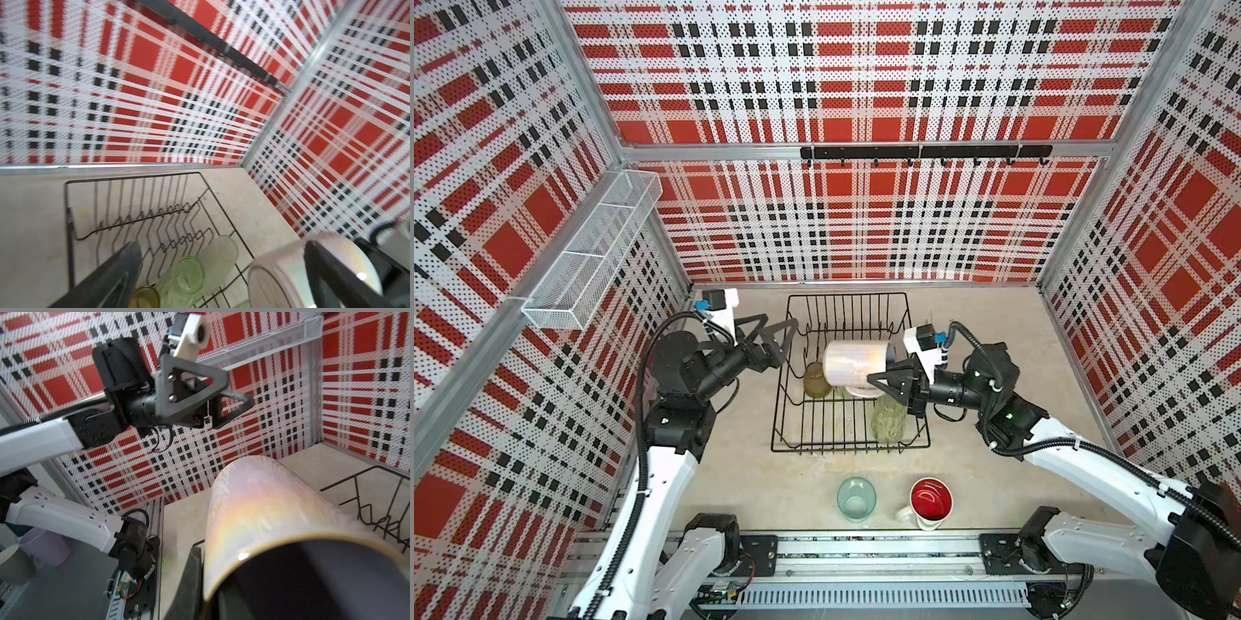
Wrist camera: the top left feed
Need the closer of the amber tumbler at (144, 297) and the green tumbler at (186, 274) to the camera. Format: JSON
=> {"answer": "amber tumbler"}
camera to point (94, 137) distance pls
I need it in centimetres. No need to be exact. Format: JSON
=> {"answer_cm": 56}
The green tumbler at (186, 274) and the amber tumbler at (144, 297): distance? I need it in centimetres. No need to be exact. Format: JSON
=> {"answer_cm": 7}
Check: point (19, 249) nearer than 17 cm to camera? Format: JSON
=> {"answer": false}
